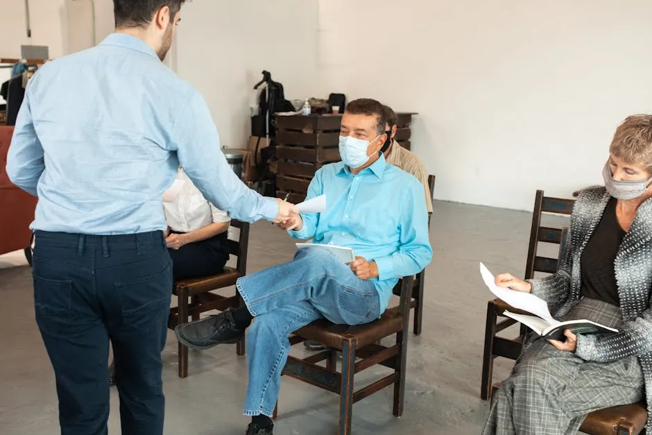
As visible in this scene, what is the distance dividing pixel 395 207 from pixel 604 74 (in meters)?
5.17

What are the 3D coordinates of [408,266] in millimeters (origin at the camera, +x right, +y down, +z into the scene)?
(318, 188, 2504)

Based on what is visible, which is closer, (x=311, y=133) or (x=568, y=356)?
(x=568, y=356)

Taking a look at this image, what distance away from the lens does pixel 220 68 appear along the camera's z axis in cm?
798

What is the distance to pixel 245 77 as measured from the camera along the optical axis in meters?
8.30

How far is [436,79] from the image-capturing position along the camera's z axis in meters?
7.97

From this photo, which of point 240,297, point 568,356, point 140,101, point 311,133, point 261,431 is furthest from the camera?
point 311,133

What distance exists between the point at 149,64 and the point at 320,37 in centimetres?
786

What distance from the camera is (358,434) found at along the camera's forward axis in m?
2.52

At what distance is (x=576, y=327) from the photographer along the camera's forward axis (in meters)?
1.88

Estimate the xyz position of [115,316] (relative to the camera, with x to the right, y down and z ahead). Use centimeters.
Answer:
(-54, 25, 165)

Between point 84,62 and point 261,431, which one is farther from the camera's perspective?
point 261,431

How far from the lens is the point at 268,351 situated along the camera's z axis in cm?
232

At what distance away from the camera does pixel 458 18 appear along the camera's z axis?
25.1ft

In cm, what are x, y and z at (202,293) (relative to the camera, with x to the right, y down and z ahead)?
(-61, 37, 320)

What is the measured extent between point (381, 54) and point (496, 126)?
6.18 feet

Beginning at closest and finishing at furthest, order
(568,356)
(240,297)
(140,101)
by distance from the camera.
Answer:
(140,101)
(568,356)
(240,297)

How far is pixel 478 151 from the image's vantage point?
772 cm

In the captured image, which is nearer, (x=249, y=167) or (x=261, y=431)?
(x=261, y=431)

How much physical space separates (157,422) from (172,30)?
3.54ft

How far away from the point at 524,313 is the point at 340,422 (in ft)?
3.35

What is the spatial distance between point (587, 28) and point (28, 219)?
18.7ft

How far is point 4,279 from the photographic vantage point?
4488mm
